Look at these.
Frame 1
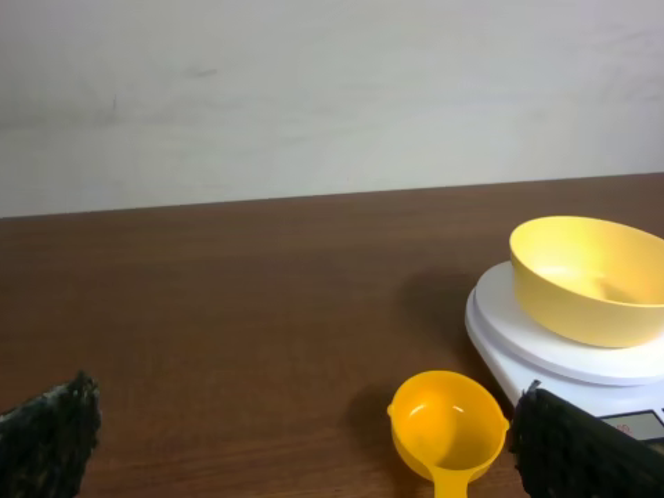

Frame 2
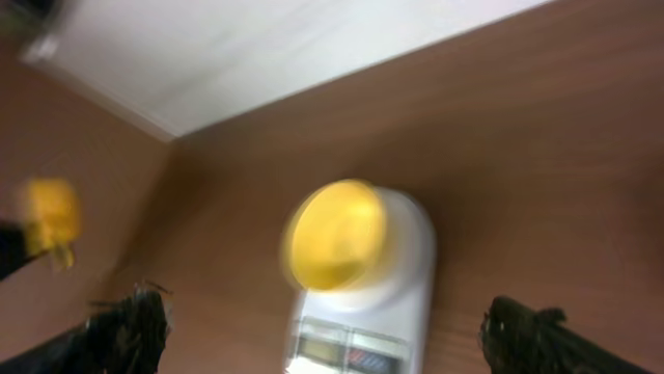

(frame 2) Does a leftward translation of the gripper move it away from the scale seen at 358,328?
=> yes
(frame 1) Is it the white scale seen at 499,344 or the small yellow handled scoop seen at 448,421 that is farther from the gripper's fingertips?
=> white scale
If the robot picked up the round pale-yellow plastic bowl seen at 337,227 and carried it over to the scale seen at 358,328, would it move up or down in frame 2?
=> down
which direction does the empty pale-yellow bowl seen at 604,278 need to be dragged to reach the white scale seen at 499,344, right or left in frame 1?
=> left
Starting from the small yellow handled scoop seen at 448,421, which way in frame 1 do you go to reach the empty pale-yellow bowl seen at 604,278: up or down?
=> up
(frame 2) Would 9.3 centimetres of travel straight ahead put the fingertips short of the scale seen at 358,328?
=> yes
